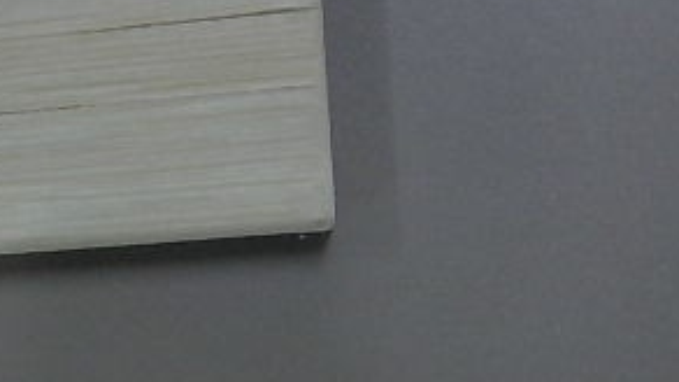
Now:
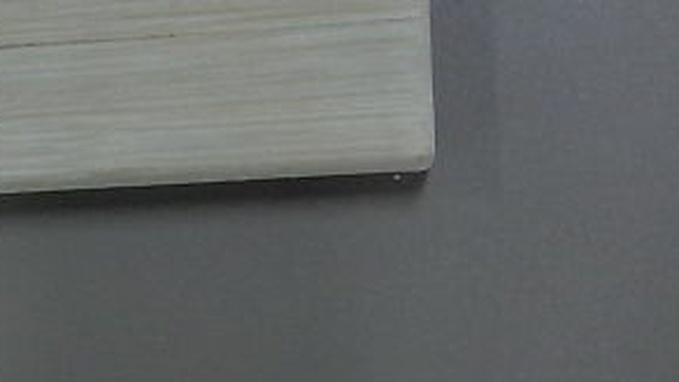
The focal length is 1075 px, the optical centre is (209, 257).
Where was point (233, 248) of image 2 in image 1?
[146, 309]
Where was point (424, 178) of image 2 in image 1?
[326, 236]
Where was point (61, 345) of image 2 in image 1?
out of view
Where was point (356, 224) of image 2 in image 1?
[264, 284]
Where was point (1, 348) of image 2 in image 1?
out of view
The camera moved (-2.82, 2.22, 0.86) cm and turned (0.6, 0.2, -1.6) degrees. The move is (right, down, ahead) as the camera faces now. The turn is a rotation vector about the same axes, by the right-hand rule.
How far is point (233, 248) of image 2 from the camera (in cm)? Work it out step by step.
In image 1: (146, 309)
Lens distortion: small
With the camera's turn undone = (146, 309) rotated by (-0.6, -0.2, 1.6) degrees = (141, 318)
Shift in x = 141 − 233 = -92 px
Pixels from centre = 141 − 209 = -68 px
Depth = (focal length × move right − pixels from centre × move ahead) / shift = (1075 × (-2.82) − (-68) × 0.86) / (-92) = (-3031.5 − (-58.48)) / (-92) = -2973.02 / (-92) = 32.3 cm
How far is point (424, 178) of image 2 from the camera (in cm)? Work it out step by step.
In image 1: (326, 236)
Lens distortion: small
With the camera's turn undone = (326, 236) rotated by (-0.6, -0.2, 1.6) degrees = (323, 250)
Shift in x = 323 − 424 = -101 px
Pixels from centre = 323 − 209 = 114 px
Depth = (focal length × move right − pixels from centre × move ahead) / shift = (1075 × (-2.82) − 114 × 0.86) / (-101) = (-3031.5 − 98.04) / (-101) = -3129.54 / (-101) = 31.0 cm
